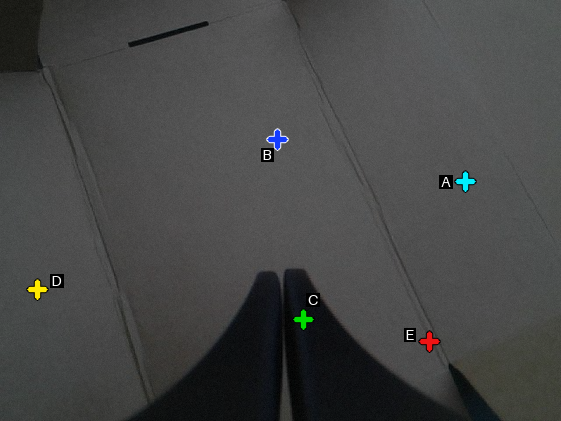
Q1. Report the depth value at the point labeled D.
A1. ~26.7 centimeters

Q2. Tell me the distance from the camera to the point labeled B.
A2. ~30.4 centimeters

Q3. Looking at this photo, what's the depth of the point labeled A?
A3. ~30.9 centimeters

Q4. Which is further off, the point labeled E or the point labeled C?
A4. the point labeled E

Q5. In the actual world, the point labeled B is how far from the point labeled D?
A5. ~17.9 centimeters

